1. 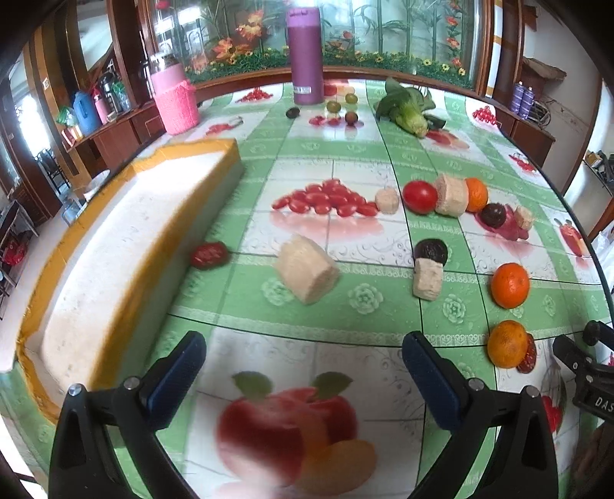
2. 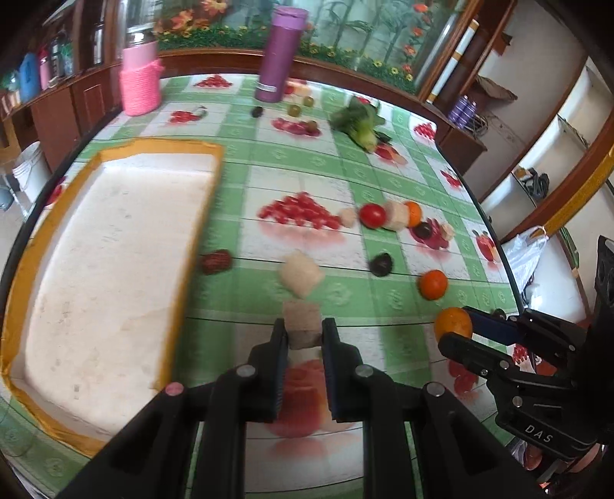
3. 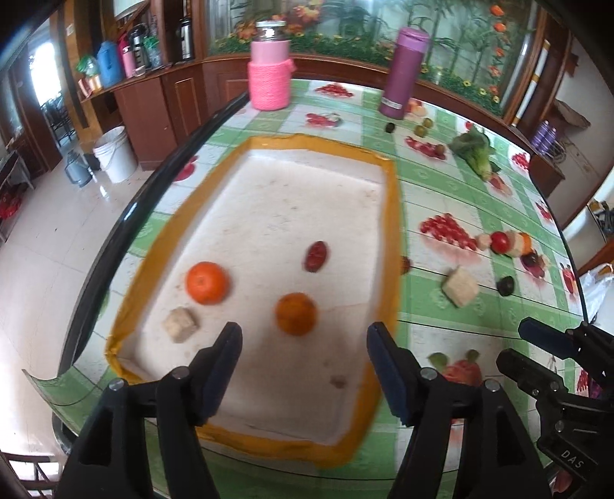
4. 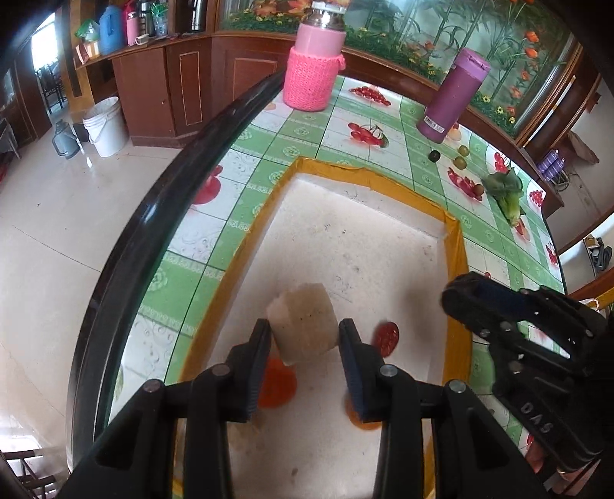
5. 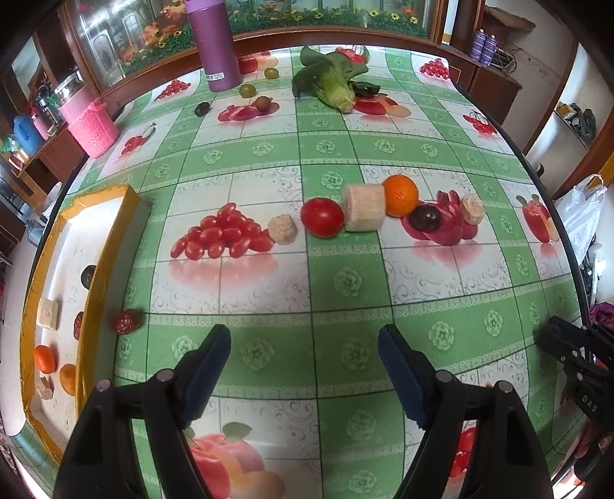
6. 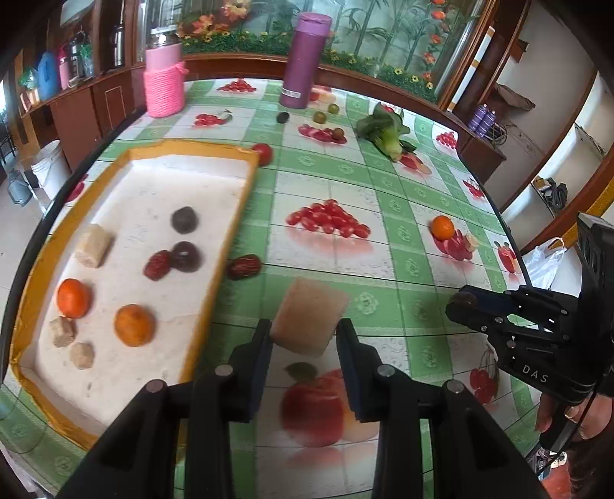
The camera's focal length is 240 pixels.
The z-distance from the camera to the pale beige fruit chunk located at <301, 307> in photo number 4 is 10.9 cm.
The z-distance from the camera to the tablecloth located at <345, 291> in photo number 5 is 16.6 cm.
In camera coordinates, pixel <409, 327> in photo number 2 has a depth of 22.2 cm.
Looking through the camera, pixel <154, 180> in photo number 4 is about 107.0 cm away.
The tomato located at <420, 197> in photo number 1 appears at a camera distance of 17.5 cm.
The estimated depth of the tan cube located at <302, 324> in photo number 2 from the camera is 11.2 cm.
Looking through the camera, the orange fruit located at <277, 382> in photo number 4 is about 13.1 cm away.
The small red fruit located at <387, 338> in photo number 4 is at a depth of 16.9 cm.
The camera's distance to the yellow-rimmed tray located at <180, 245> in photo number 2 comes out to 19.7 cm.
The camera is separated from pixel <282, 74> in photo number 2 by 35.1 cm.
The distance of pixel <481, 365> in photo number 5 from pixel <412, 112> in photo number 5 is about 33.0 cm.
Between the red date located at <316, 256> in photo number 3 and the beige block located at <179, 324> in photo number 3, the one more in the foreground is the beige block.
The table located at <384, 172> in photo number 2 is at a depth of 36.1 cm.
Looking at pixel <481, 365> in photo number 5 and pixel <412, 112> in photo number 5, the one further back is pixel <412, 112> in photo number 5.
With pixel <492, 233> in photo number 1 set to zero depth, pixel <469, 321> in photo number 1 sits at -4.5 cm.
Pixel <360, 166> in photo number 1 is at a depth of 23.8 cm.
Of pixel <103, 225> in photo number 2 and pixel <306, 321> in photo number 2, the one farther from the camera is pixel <103, 225> in photo number 2.
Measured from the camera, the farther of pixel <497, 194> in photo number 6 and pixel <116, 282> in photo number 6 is pixel <497, 194> in photo number 6.
